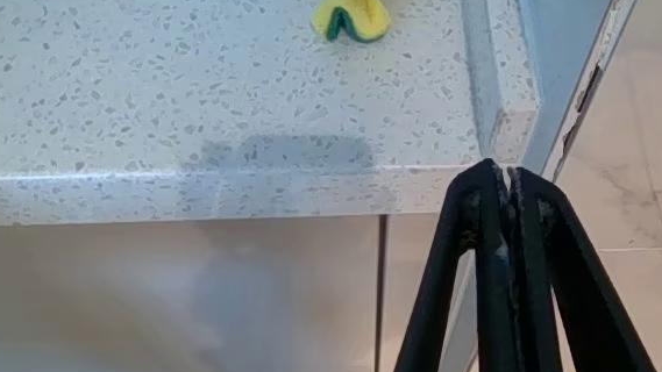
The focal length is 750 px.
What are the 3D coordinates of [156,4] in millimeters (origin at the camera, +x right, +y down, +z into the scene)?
(-77, -82, 357)

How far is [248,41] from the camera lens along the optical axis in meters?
0.344

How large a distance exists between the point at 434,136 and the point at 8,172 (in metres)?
0.171

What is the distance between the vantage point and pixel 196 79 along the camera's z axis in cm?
33.5

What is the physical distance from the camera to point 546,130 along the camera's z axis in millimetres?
267

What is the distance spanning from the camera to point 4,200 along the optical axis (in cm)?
32.0

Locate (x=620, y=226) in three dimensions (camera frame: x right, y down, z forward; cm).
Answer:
(12.5, 1.7, 30.6)

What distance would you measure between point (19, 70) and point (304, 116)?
0.402 ft

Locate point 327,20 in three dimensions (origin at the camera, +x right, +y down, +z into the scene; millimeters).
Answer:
(1, -72, 334)

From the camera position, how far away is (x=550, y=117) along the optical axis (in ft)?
0.865

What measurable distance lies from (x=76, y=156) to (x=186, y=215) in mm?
49

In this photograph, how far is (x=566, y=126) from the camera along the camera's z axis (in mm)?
250

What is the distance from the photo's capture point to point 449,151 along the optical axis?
0.316 meters

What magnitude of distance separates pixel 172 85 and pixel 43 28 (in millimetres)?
66

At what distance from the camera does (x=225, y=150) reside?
0.317 meters

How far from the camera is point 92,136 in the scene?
322mm
